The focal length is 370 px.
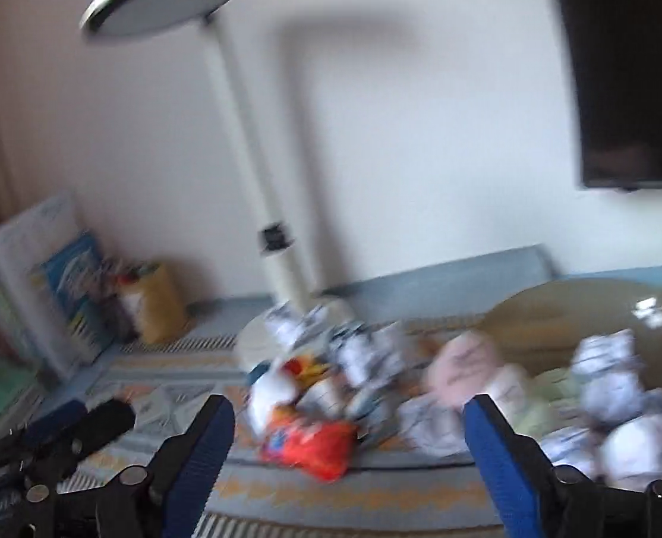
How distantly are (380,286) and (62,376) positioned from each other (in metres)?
0.568

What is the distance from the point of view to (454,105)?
396 mm

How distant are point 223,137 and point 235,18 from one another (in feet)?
0.571

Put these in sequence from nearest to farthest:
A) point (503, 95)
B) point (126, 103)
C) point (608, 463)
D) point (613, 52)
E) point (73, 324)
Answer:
1. point (608, 463)
2. point (613, 52)
3. point (503, 95)
4. point (126, 103)
5. point (73, 324)

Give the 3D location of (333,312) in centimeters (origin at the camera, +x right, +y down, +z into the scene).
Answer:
(0.3, 5.7, 47.6)

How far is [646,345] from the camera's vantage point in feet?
0.770

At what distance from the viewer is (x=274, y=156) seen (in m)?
0.474

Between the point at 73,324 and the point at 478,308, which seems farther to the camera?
the point at 73,324

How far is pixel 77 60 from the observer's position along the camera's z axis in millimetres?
454

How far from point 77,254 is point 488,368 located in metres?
0.656

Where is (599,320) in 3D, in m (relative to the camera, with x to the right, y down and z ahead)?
(0.269, 0.045, 0.293)

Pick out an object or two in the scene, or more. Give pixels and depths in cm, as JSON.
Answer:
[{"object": "brown bowl-like basket", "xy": [539, 298], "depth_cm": 31.4}]

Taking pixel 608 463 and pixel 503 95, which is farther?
pixel 503 95

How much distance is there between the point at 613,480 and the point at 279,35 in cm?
55.8

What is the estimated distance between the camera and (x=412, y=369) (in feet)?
1.199

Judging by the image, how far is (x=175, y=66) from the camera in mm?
440

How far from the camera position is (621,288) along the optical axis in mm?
280

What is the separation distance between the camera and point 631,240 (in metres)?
0.399
